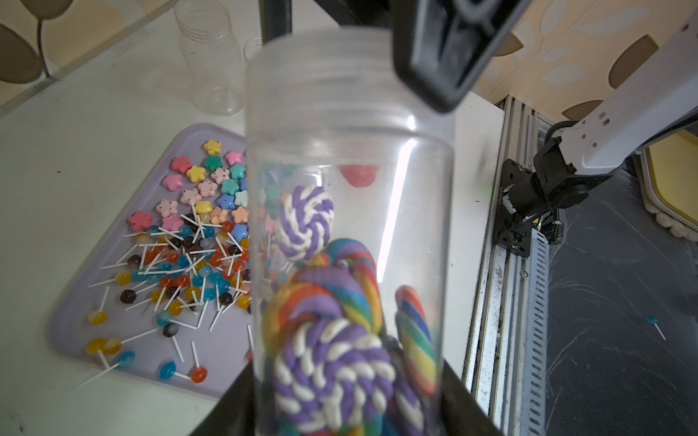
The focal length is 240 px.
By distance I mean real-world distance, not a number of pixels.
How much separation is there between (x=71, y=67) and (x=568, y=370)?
0.889 metres

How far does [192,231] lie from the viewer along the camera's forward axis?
31.5 centimetres

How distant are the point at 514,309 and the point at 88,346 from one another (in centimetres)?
56.2

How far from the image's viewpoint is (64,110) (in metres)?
0.343

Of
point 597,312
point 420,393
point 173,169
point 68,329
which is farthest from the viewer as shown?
point 597,312

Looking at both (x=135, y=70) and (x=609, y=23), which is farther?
(x=609, y=23)

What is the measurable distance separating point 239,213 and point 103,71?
0.314m

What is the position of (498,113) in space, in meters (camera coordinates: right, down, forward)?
(0.358, -0.232, 0.582)

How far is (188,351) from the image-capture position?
275 millimetres

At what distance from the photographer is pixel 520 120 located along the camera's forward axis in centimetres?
59.3

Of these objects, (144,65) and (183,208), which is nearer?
(183,208)

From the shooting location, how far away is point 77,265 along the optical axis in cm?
28.1

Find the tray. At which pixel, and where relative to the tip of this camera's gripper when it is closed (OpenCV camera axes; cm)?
(68,325), offset (-29.8, 5.7, 16.3)

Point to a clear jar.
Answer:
(347, 158)

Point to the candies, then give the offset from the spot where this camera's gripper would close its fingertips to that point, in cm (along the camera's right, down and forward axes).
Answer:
[196,241], offset (-19.4, -2.1, 21.6)

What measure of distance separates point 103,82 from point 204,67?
0.184m

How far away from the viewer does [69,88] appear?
0.356 meters

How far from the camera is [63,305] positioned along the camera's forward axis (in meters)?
0.263

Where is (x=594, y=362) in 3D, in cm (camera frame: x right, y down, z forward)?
(39.9, 22.0, 39.4)

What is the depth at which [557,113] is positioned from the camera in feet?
2.004
